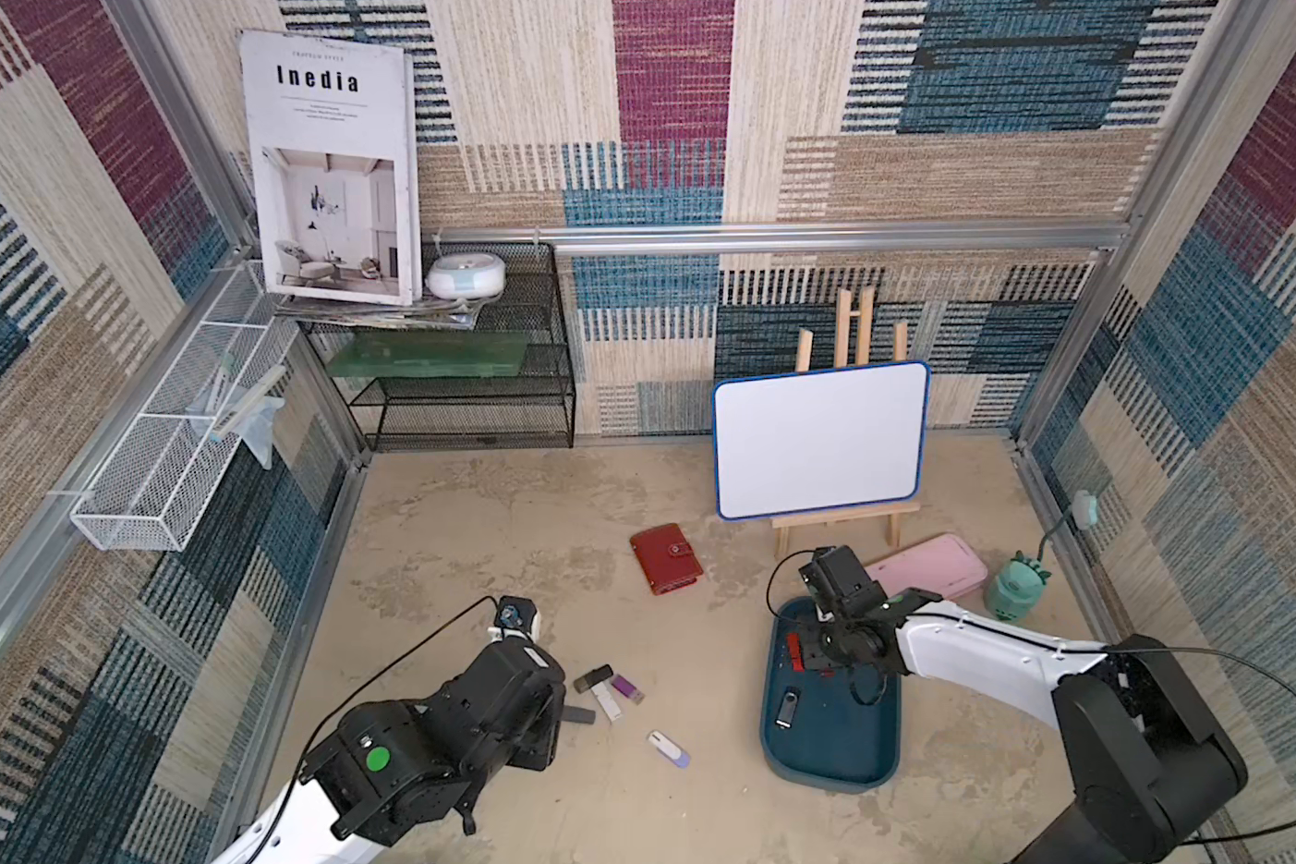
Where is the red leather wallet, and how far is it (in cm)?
(671, 565), 105.8 cm
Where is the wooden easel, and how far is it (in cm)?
(780, 527), 103.7 cm
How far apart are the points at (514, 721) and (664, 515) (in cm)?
64.0
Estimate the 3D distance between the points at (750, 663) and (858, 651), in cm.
28.0
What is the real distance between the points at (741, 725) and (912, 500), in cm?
42.1
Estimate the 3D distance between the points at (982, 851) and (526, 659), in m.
0.618
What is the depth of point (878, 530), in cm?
110.2
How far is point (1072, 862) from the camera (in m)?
0.574
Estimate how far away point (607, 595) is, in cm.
104.3
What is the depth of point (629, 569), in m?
1.060
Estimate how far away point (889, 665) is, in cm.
68.3
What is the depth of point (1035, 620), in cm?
100.2
